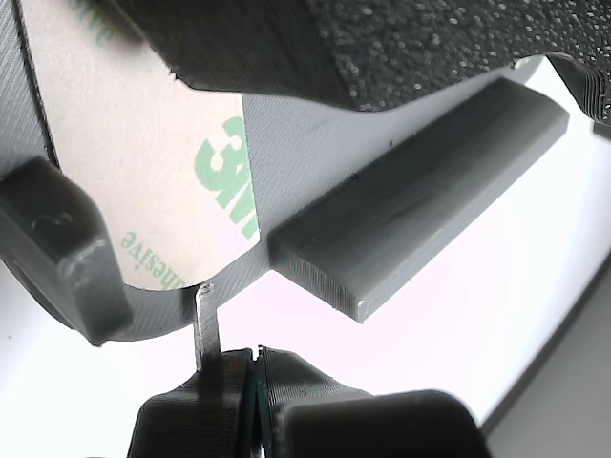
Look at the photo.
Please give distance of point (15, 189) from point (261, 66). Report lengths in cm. I get 3.2 centimetres.
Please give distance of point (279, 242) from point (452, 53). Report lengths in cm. I get 6.2 centimetres.
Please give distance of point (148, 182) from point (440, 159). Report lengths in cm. I get 6.8 centimetres.
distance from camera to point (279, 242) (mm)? Roughly 118 millimetres from the viewpoint.
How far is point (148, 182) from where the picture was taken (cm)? 9.1 centimetres, roughly.
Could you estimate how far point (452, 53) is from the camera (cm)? I'd say 6.2 centimetres.
